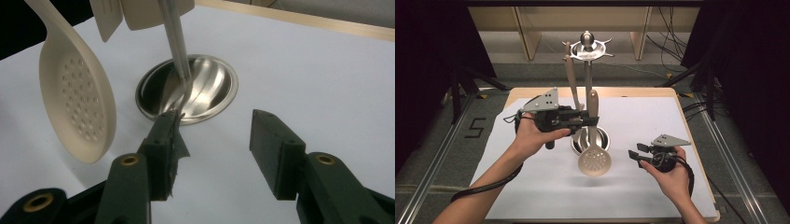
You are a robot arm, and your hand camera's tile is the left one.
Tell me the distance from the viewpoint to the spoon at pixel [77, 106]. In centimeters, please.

18.9 centimeters

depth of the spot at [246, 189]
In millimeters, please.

193 millimeters

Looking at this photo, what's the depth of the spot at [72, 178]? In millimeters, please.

225 millimeters

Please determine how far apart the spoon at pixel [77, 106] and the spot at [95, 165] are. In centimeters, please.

7.9 centimeters

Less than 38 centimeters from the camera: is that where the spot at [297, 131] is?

Yes

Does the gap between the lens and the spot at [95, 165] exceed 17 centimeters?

Yes

